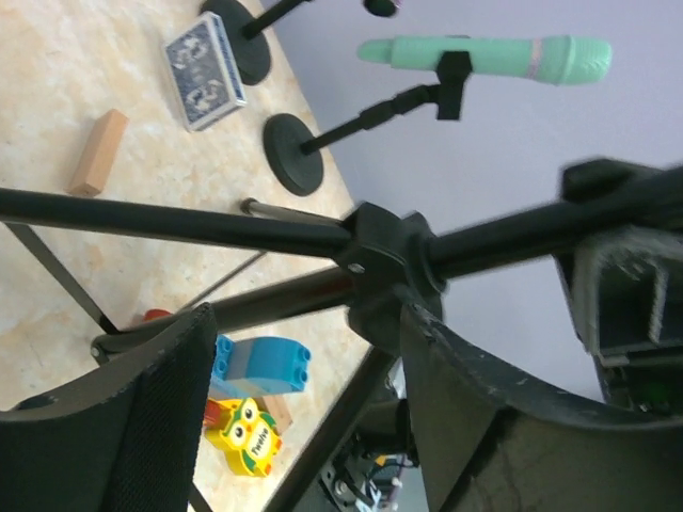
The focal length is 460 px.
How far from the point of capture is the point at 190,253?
16.20 inches

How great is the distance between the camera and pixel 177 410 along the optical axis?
3.97 inches

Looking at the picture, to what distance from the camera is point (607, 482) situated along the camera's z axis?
0.054 meters

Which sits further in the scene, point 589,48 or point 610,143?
point 610,143

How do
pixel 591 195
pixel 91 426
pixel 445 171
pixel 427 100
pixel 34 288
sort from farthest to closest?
pixel 445 171 > pixel 427 100 > pixel 34 288 > pixel 591 195 > pixel 91 426

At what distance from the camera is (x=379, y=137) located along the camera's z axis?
2.378 feet

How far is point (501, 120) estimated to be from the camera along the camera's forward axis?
652 mm

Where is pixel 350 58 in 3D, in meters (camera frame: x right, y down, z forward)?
(0.012, -0.295, 0.688)

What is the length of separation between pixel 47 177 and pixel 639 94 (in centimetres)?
64.9

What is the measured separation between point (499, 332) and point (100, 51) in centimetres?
69.4

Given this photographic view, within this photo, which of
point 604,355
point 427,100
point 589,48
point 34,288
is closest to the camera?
point 604,355

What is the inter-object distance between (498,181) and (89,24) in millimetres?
550

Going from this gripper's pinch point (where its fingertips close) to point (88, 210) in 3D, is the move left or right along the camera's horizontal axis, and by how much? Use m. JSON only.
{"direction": "left", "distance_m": 0.085}

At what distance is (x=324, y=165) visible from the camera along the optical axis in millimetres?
667

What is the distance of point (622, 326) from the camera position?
0.191 metres

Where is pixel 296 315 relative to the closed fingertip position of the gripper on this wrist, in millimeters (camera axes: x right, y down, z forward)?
(-10, 8, 62)

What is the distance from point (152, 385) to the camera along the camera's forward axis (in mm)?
85

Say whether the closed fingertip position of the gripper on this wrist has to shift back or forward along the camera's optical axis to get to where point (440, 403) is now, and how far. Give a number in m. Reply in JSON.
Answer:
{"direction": "back", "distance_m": 0.041}

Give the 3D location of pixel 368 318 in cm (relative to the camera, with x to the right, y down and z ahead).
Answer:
(0.9, 2.2, 16.1)

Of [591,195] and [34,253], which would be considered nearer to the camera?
[591,195]

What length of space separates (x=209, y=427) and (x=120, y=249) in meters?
0.163

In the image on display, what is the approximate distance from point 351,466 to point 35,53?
0.493 m

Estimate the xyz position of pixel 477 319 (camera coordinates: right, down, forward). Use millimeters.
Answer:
(228, 107, 796)

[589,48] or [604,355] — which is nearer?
[604,355]

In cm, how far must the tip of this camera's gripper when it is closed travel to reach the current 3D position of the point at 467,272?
6.5

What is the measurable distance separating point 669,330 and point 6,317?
347 mm

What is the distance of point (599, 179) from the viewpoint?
15.3cm
